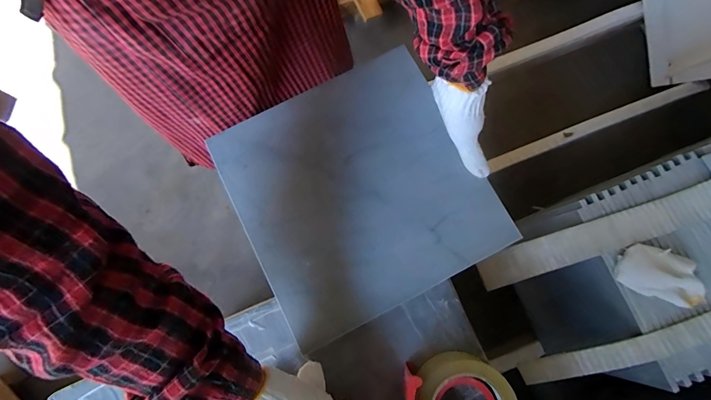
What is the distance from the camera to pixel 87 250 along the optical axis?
0.217 meters

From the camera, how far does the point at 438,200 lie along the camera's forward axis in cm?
45.1

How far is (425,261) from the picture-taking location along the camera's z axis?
43.6 centimetres

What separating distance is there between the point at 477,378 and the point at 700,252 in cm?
47.6

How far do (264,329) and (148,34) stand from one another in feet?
1.211

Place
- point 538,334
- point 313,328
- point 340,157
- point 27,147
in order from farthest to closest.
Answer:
point 538,334
point 340,157
point 313,328
point 27,147

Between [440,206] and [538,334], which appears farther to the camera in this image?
[538,334]

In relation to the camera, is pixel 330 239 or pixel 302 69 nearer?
pixel 330 239

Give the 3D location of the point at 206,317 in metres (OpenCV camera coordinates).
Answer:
(-0.122, 0.096, 0.289)

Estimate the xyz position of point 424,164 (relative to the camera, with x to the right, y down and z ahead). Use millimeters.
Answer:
(90, -47, 465)

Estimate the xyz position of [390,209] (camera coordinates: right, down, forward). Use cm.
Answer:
(4.5, 1.2, 45.2)

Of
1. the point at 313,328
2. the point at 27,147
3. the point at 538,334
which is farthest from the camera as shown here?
the point at 538,334

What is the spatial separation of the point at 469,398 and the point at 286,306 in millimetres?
242

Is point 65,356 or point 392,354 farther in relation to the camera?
point 392,354

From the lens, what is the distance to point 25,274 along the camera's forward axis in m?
0.199

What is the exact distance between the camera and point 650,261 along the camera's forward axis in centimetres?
55.4

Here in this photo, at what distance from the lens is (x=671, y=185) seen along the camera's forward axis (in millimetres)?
595

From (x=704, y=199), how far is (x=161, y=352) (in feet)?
2.602

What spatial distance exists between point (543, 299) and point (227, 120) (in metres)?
0.744

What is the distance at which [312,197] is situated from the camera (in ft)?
1.502

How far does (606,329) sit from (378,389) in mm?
470

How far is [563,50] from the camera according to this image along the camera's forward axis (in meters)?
1.085

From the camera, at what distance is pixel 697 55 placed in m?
0.913
